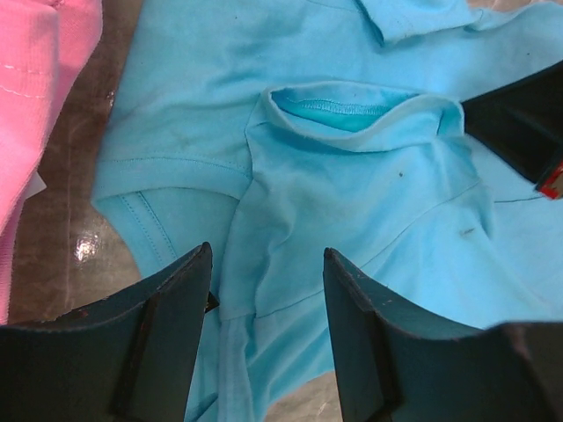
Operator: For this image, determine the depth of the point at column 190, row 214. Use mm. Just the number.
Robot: 200
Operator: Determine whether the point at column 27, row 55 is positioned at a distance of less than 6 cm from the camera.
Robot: No.
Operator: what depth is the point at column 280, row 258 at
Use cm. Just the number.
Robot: 21.9
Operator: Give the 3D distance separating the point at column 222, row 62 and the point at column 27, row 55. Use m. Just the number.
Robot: 0.125
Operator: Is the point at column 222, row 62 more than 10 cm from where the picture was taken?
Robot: Yes.
